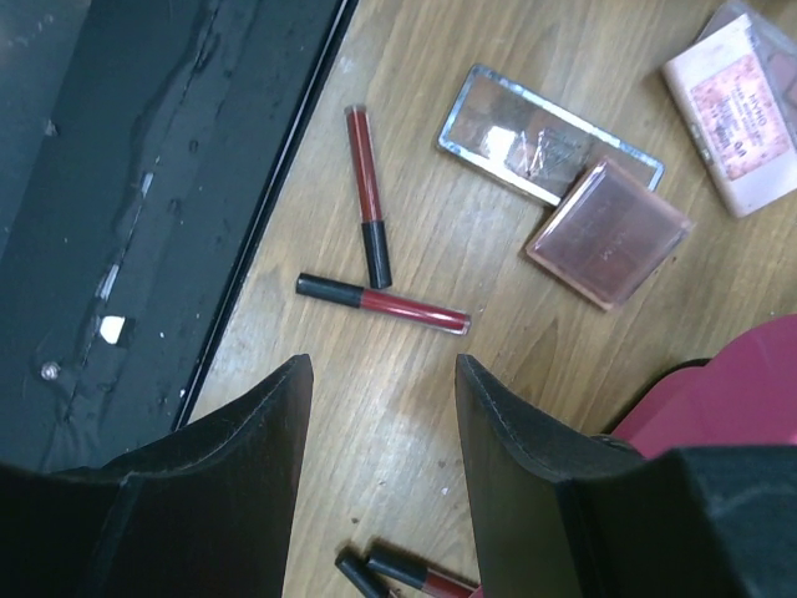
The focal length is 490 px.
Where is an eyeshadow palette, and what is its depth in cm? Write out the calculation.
Pixel: (504, 130)
Edge pixels: (527, 194), (571, 114)
Apparent size = sqrt((571 - 527)^2 + (194 - 114)^2) = 91 px
Real size ≈ 5.2 cm
Distance from the camera = focal length * real size / apparent size = 490 * 5.2 / 91 = 28.0 cm
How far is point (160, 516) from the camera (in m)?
0.057
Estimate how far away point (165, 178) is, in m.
0.281
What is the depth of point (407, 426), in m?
0.304
